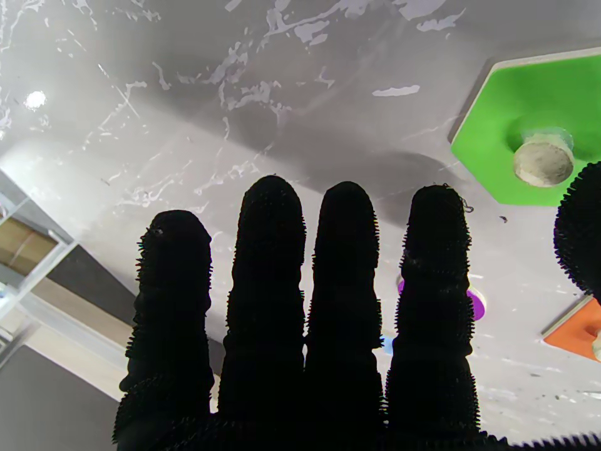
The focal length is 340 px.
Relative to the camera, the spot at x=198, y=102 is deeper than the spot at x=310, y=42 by 1.7 inches.
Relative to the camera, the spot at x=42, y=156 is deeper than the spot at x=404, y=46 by 7.1 inches.
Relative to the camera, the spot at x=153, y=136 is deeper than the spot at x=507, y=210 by 2.6 inches.
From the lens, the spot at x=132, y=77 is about 5.8 inches away.
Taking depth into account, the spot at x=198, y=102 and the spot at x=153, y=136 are 1.9 inches apart.
